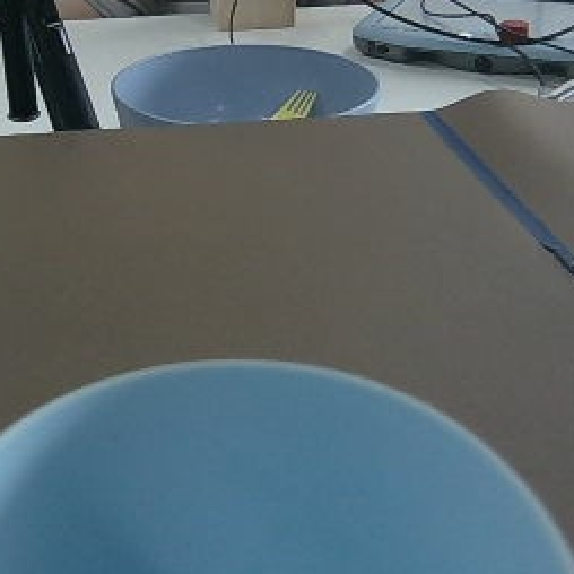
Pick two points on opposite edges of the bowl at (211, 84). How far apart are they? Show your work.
True size: about 19.2 cm
Edge pixels: (114, 90), (371, 74)
Size in pixels = sqrt((371 - 114)^2 + (90 - 74)^2) = 257 px
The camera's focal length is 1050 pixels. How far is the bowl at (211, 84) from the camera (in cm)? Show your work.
Depth = focal length * true size / size in pixels = 1050 * 19.2 / 257 = 78.4 cm
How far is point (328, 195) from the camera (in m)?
0.565
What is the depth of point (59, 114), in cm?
70.2
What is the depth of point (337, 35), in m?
1.207
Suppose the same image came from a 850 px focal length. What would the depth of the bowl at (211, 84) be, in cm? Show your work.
Depth = focal length * true size / size in pixels = 850 * 19.2 / 257 = 63.5 cm
